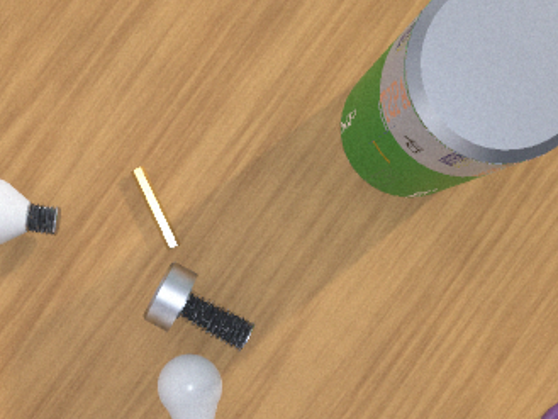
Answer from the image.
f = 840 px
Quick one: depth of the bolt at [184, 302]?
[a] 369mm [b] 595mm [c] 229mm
[a]
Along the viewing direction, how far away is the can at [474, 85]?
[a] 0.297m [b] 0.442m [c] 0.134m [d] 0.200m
[a]
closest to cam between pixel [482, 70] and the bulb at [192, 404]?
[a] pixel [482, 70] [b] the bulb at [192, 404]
[a]
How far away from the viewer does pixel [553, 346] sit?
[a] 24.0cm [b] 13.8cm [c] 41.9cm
[c]
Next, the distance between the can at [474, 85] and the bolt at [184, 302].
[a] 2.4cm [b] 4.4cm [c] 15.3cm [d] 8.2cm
[c]
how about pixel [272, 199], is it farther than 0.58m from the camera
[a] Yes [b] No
[b]
